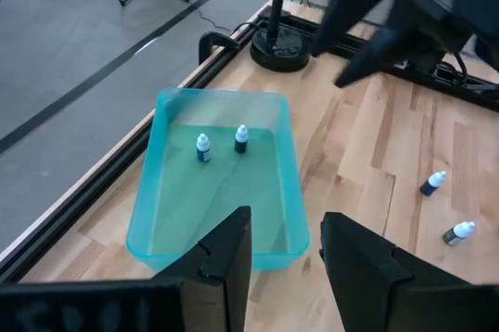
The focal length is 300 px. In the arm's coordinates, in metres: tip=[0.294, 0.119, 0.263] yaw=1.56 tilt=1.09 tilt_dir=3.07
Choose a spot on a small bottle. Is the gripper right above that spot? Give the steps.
Small bottle: pixel (462, 230)
Going straight down, the gripper lands: below the image
Offset right in the image ≈ 0.272 m
Offset up in the image ≈ 0.140 m
Image right, in the arm's axes = (cos(yaw), sin(yaw)) = (cos(1.56), sin(1.56)) = (0.011, 1.000)
Image up, in the arm's axes = (-sin(yaw), cos(yaw)) = (-1.000, 0.011)
Move = offset right × image right + offset up × image up = 0.272 × (0.011, 1.000) + 0.140 × (-1.000, 0.011) = (-0.137, 0.274) m
New position = tip + move = (0.294, 0.119) + (-0.137, 0.274) = (0.157, 0.393) m
Distance to move = √((-0.137)² + 0.274²) = 0.306 m
Lined up (within 0.02 m)? 0.306 ≥ 0.02, so no
